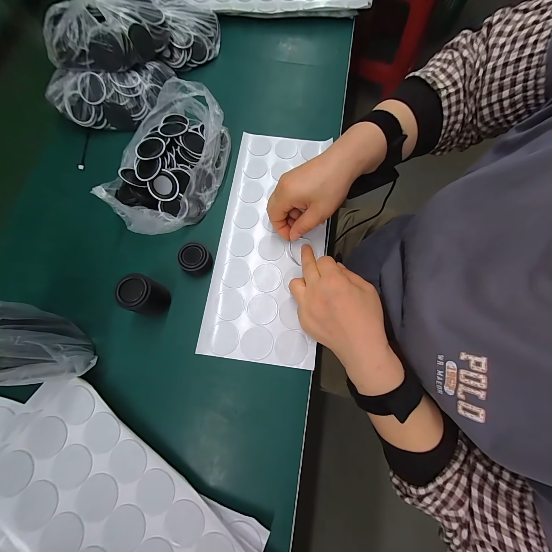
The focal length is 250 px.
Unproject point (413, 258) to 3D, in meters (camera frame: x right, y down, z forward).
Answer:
(0.152, -0.020, 0.272)

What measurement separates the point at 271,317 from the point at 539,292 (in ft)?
0.762

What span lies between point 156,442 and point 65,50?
49.4cm

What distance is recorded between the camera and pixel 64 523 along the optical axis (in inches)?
9.43

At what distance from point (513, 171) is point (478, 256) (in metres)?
0.069

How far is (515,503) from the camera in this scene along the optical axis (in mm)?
181

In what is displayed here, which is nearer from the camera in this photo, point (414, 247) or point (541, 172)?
point (541, 172)

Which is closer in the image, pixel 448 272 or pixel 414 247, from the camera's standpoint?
pixel 448 272

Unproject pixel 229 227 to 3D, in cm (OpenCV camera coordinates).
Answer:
(-6.4, -6.6, 33.7)

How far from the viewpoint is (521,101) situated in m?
0.225

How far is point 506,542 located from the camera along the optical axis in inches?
6.99

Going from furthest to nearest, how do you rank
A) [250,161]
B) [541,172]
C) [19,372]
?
1. [250,161]
2. [19,372]
3. [541,172]

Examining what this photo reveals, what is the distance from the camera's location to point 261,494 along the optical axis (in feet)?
0.833

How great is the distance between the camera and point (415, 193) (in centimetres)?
46.2

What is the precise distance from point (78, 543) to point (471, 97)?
1.928 ft

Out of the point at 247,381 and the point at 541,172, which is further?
the point at 247,381

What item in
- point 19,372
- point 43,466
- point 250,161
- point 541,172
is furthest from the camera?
point 250,161

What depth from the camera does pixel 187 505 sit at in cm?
24.3

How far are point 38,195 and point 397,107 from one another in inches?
18.41

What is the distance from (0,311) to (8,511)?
0.206 meters

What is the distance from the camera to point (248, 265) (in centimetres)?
32.4

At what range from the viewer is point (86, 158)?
1.200ft

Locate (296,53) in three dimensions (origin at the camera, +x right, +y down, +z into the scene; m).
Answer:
(0.036, -0.394, 0.435)
